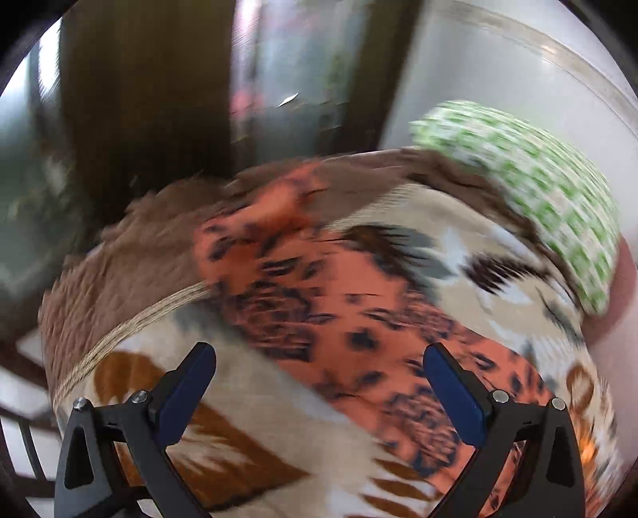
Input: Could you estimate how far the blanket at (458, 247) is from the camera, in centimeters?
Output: ~26 centimeters
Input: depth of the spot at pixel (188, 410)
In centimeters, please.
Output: ~7 centimeters
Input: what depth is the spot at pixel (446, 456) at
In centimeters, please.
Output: ~12 centimeters
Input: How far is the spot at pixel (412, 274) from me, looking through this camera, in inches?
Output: ~9 inches
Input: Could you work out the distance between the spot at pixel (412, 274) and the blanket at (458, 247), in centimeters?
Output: ~10 centimeters
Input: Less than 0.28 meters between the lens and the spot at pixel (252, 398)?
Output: yes
